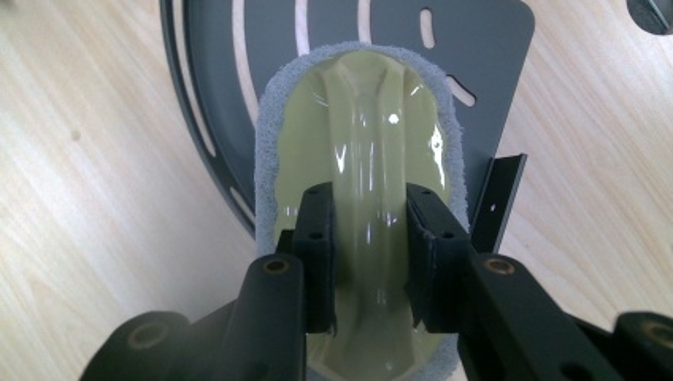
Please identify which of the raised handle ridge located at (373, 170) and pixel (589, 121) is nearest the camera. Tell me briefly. The raised handle ridge located at (373, 170), by the look of it.
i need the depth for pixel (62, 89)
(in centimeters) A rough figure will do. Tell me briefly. I'd say 22 centimetres.
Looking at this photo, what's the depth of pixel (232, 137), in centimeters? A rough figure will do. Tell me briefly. It's 22 centimetres away.
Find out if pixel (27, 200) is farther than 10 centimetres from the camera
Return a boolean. true
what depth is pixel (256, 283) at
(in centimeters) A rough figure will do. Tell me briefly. 7 centimetres or so.
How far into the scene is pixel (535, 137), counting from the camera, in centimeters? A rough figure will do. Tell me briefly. Maybe 22 centimetres.
